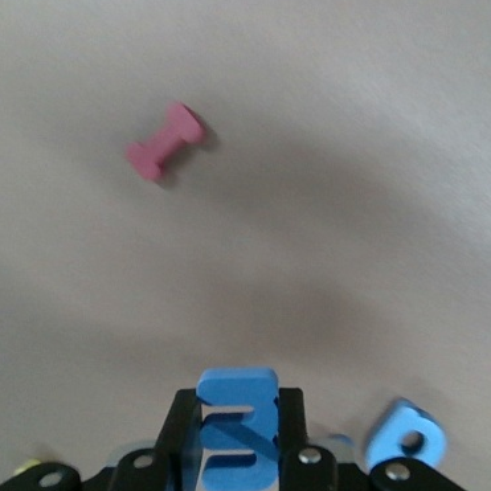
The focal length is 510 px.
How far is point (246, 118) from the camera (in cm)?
19.6
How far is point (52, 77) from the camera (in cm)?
20.6
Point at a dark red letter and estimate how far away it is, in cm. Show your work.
Position in the image: (166, 143)
Endpoints: (136, 171), (193, 115)
Size in the image = √((193 - 136)² + (171 - 115)²) = 80 px
Real size ≈ 3.2 cm
Distance = focal length · real size / size in the image = 510 · 3.2 / 80 = 20.4 cm
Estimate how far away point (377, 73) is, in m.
0.185
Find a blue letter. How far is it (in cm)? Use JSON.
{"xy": [240, 445], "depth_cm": 14.1}
